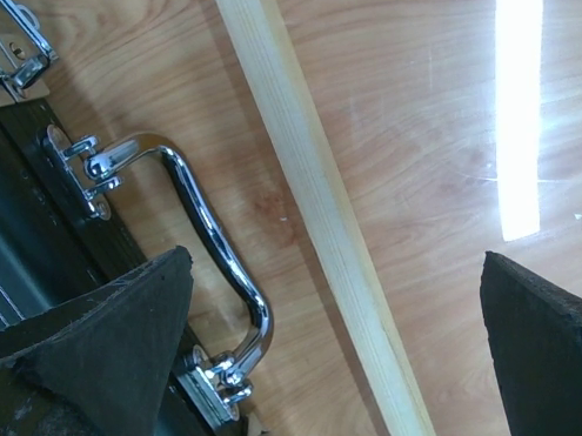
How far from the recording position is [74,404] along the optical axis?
87 millimetres

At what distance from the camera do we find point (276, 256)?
22.3 centimetres

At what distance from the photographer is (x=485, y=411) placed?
25.1cm

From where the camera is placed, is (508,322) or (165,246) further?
(165,246)

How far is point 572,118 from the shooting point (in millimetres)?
208

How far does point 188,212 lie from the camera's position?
207 millimetres

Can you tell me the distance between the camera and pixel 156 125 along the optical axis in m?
0.21

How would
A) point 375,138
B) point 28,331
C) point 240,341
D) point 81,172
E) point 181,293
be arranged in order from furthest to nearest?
1. point 240,341
2. point 375,138
3. point 81,172
4. point 181,293
5. point 28,331

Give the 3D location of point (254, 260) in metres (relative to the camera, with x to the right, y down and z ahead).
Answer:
(-0.015, 0.018, 0.223)

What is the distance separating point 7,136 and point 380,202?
137mm

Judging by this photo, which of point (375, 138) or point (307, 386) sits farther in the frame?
point (307, 386)

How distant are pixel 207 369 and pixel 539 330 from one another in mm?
133

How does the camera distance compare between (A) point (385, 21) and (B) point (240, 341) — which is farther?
(B) point (240, 341)

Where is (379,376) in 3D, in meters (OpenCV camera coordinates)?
(0.040, 0.072, 0.231)

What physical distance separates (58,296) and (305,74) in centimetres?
11.8

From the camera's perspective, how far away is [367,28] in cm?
19.6

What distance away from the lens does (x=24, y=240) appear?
15.2 centimetres

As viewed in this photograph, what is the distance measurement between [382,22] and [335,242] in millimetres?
90

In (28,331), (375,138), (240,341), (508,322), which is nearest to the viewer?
(28,331)

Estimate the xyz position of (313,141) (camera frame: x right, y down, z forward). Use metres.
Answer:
(0.009, -0.030, 0.200)

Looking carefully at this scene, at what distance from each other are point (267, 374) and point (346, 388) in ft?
0.13

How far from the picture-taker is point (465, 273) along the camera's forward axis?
0.23 meters

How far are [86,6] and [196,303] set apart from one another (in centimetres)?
12.6
